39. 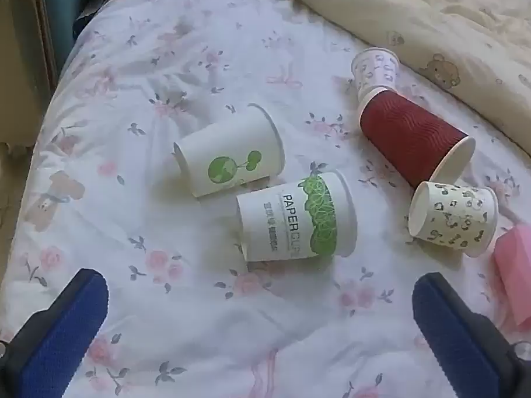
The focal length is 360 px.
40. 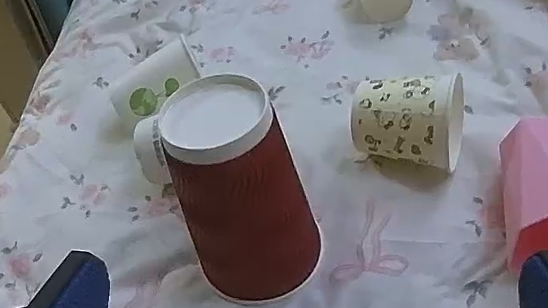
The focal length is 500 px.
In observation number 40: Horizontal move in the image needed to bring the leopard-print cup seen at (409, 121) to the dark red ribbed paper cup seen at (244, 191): left.
